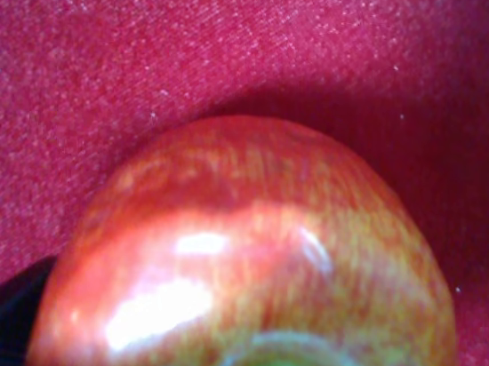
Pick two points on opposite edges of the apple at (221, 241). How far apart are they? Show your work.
True size ≈ 5.7 cm
Edge pixels: (70, 241), (426, 241)
Size in pixels = 426 - 70 = 356 px
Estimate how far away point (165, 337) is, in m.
0.072
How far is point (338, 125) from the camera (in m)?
0.137
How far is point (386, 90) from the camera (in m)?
0.136
